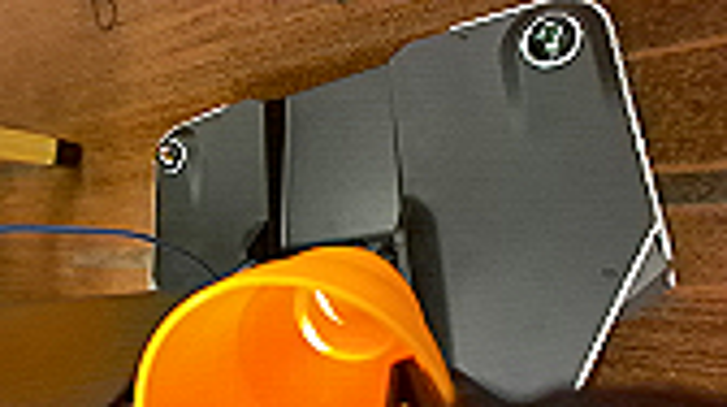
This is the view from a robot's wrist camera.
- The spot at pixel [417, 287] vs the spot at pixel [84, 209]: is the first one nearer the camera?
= Yes.
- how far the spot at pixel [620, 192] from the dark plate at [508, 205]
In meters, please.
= 0.097
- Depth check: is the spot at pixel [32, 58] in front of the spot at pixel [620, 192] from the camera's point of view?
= No.
